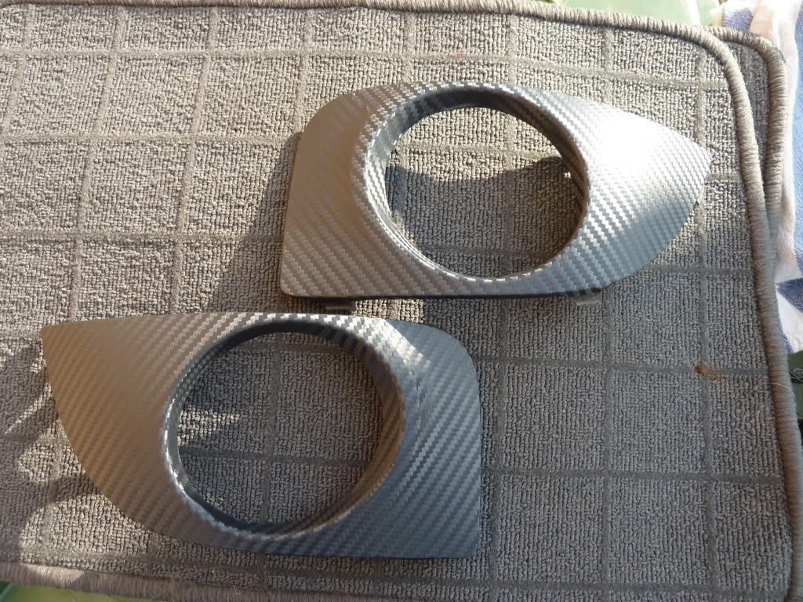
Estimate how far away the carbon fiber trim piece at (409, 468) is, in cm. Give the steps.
Edge pixels: (63, 430), (482, 430)
Actual span ≈ 21.7 cm
Span in the image = 482 - 63 = 419 px
Focal length ≈ 580 px
Distance from the camera = focal length × actual span / span in the image = 580 × 21.7 / 419 = 30.0 cm
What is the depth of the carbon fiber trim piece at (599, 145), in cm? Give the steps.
Edge pixels: (290, 188), (703, 188)
Actual span ≈ 22.9 cm
Span in the image = 703 - 290 = 413 px
Distance from the camera = focal length × actual span / span in the image = 580 × 22.9 / 413 = 32.2 cm
